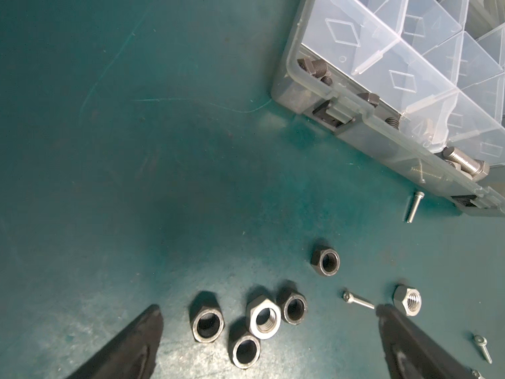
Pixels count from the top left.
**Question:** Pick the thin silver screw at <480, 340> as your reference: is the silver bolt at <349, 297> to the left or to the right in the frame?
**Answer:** left

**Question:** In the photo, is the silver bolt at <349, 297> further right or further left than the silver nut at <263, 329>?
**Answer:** right

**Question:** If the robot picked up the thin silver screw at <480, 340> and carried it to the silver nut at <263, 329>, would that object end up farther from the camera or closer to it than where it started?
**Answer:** closer

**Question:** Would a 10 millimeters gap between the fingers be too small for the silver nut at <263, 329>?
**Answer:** yes

